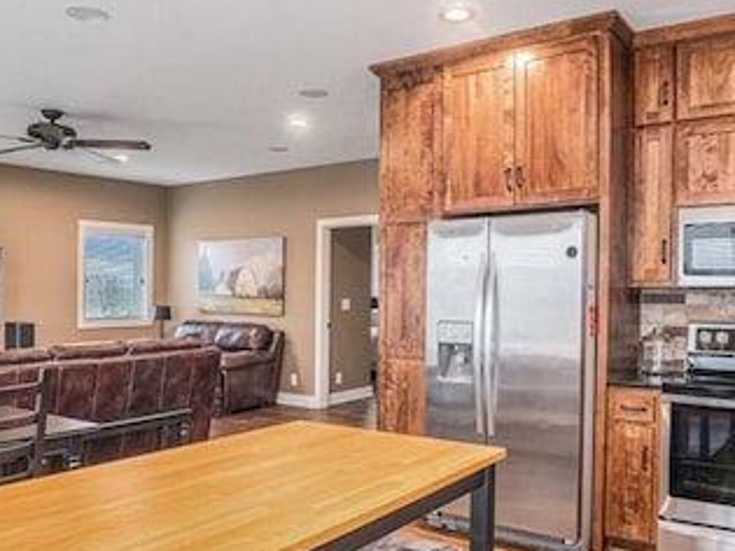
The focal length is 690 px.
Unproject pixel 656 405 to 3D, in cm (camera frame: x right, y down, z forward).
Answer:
(139, 62, 317)

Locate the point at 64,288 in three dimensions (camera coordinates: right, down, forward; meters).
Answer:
(-3.46, 0.17, 8.40)

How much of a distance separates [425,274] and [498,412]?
2.88 ft

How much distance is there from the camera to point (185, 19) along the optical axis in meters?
3.70

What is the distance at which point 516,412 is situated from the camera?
3.46 meters

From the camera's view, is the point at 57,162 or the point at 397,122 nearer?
the point at 397,122

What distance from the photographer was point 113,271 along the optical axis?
893 cm

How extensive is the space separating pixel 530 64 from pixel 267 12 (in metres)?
1.34

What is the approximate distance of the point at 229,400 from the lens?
7440mm

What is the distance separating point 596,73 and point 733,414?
1.75 metres

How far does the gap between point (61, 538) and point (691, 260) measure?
9.96 ft

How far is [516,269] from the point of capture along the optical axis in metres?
3.48

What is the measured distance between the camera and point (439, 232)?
3790mm

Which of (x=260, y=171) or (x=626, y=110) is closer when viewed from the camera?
(x=626, y=110)

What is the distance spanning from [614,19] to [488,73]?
70cm

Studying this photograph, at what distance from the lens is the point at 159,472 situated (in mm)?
1723

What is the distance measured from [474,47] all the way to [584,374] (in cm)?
184

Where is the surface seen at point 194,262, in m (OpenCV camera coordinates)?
(-2.16, -0.14, 9.10)

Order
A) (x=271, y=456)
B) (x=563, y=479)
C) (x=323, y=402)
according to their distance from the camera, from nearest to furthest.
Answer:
(x=271, y=456) < (x=563, y=479) < (x=323, y=402)

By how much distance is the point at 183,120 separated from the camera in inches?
231

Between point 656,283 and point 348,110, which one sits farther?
point 348,110

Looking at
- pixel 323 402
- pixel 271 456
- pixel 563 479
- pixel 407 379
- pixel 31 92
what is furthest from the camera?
pixel 323 402

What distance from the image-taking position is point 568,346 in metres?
3.29
